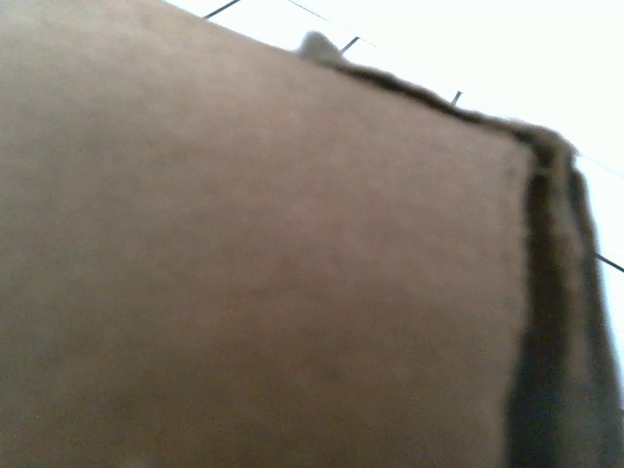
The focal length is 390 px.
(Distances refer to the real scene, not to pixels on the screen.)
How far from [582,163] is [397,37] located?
0.190 metres

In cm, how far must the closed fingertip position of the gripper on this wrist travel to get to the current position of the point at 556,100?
34.4

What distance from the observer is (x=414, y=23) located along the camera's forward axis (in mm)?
338

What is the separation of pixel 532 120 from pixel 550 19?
0.077 metres

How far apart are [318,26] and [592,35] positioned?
0.692ft

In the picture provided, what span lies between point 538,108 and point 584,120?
3.8 centimetres

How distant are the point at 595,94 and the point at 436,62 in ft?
0.424

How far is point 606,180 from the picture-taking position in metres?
0.304

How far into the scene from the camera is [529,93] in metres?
0.328

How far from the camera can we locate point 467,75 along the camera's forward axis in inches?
13.26

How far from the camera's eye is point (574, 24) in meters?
0.287

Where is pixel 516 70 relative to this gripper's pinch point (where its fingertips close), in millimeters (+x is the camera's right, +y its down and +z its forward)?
(172, -177, 231)

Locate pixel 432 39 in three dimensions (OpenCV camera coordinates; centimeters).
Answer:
(10.7, -17.6, 33.9)

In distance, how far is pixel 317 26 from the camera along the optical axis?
1.073 feet

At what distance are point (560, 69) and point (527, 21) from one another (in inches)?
1.85

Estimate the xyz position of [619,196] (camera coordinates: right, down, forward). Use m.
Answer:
(0.239, -0.032, 0.296)

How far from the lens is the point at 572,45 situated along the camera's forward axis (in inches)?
11.64

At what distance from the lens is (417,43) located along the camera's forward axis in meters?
0.343

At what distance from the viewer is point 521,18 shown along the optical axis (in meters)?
0.299

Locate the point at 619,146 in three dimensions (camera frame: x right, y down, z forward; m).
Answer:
(0.260, -0.077, 0.322)
